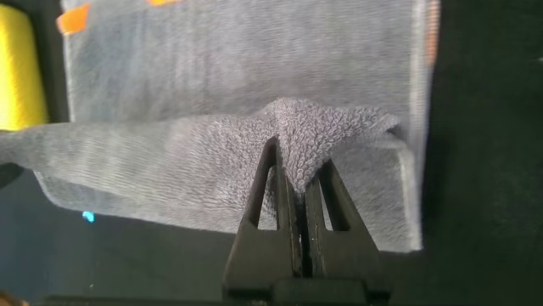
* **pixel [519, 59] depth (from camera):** 13 cm
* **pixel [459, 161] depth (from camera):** 15 cm
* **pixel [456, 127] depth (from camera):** 15 cm
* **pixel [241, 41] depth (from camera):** 19 cm
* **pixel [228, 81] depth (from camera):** 19 cm
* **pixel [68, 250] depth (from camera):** 34 cm
